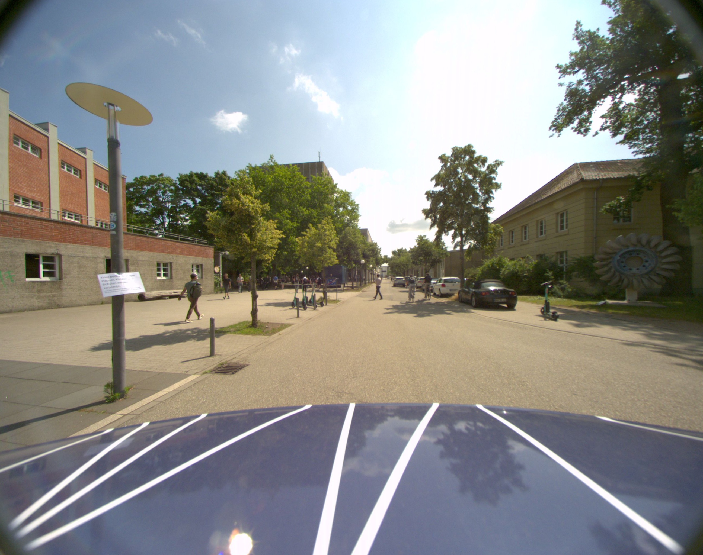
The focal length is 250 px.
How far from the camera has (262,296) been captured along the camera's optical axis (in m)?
20.9

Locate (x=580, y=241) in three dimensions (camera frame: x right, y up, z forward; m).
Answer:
(16.04, 2.75, 17.43)

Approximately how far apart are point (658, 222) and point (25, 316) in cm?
3454

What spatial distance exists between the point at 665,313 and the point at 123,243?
25381 mm

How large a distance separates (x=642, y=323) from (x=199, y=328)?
572 inches

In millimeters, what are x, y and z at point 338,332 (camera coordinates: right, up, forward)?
(-459, -1640, 7770)

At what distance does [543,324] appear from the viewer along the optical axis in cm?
798

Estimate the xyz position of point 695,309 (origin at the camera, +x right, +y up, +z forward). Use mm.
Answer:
(13423, -1150, 9680)

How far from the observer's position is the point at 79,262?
12.2 meters

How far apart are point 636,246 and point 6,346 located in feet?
69.5

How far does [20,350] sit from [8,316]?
292 inches

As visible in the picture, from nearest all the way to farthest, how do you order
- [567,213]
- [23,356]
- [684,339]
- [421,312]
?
[23,356], [684,339], [421,312], [567,213]

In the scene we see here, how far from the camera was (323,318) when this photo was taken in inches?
408

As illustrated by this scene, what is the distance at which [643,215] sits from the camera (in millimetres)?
16468

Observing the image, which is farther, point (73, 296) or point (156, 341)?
point (73, 296)

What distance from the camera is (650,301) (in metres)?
12.9

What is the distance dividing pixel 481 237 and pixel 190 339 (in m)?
14.7

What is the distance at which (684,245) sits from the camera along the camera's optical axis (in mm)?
13941

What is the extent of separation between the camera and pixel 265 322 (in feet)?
30.4

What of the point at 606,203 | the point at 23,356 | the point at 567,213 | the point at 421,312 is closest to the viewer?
the point at 23,356

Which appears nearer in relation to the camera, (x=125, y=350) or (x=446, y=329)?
(x=125, y=350)

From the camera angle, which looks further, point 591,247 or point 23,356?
point 591,247

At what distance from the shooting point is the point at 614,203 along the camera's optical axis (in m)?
14.3
